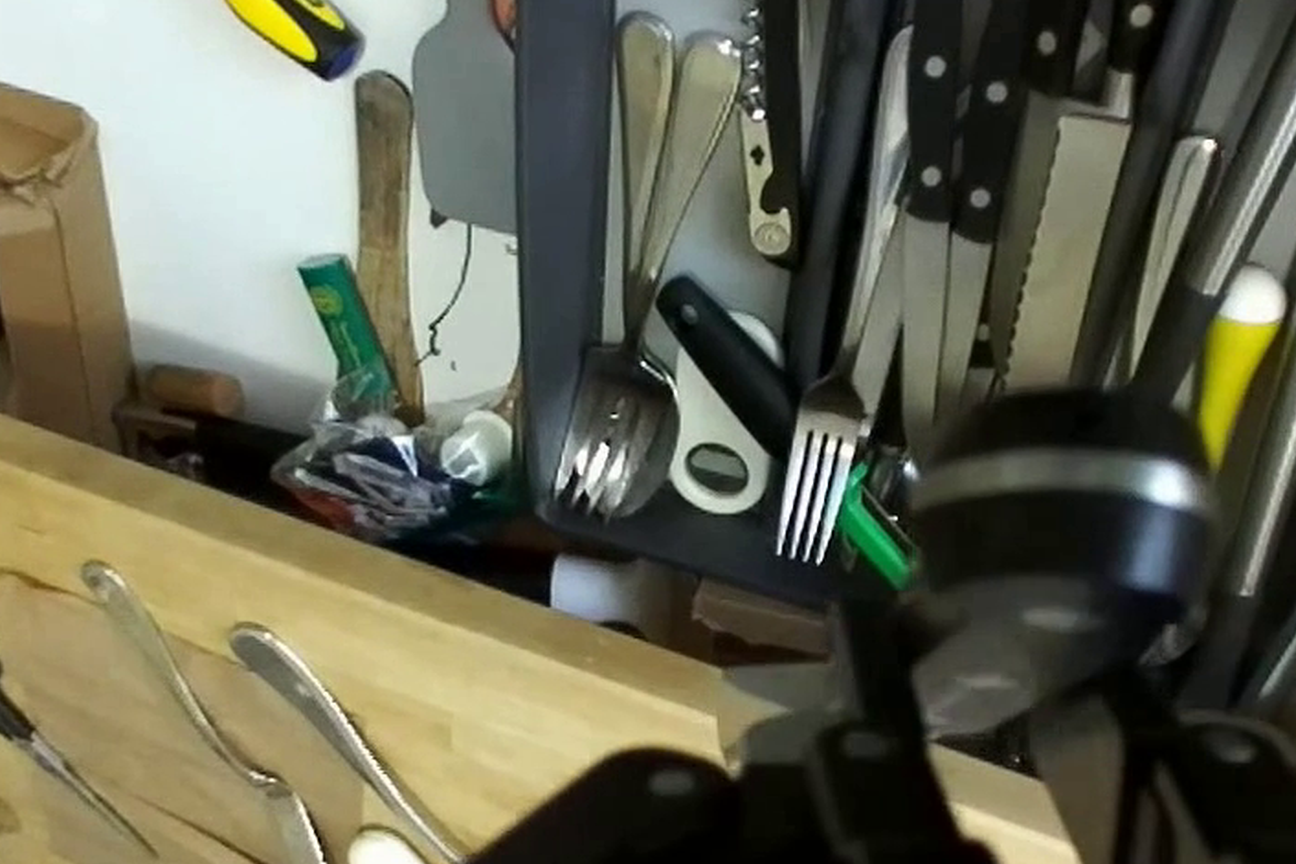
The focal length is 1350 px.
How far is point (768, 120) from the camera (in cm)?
50.9
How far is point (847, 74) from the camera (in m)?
0.490
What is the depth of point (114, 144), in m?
0.645
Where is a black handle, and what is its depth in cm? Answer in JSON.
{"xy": [744, 375], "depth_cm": 56.4}
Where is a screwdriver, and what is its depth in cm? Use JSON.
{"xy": [278, 2], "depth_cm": 54.2}
